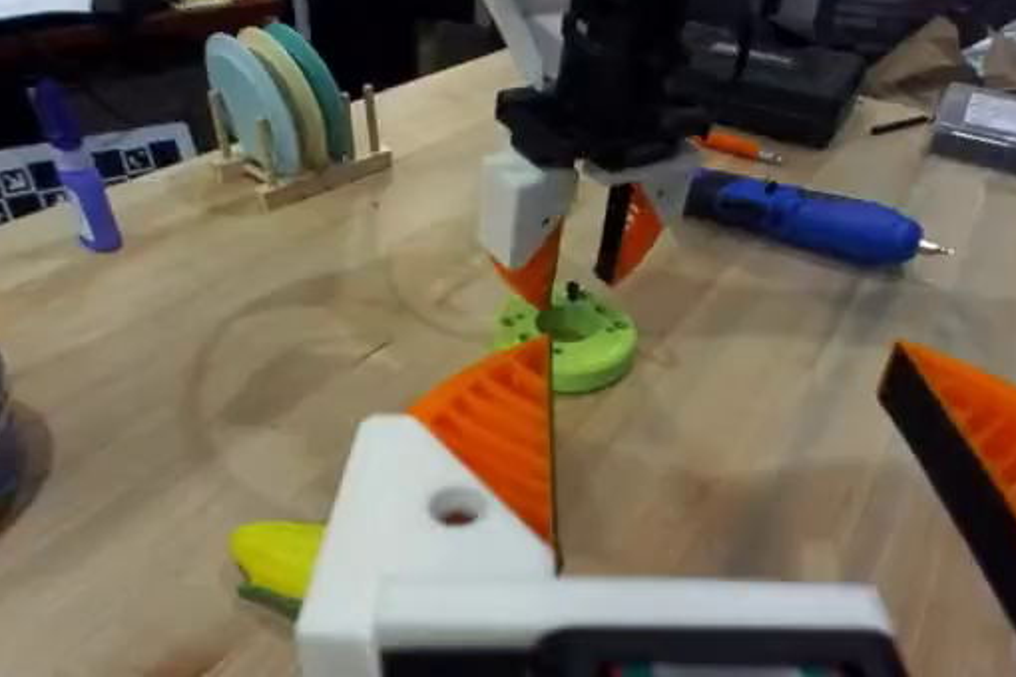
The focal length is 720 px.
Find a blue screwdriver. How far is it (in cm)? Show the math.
Pixel: (795, 220)
Edges: (805, 247), (818, 192)
Apparent span = sqrt((818 - 805)^2 + (247 - 192)^2) = 57 px
True span: about 4.3 cm
Depth = focal length * true span / apparent span = 720 * 4.3 / 57 = 54.3 cm
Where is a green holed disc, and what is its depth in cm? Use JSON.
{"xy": [568, 343], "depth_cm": 43.5}
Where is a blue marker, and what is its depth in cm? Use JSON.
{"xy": [74, 170], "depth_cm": 49.2}
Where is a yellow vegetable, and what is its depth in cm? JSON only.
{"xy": [279, 554], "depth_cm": 30.1}
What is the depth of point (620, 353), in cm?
43.2
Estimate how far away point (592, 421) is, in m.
0.41
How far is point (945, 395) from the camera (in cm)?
17.0
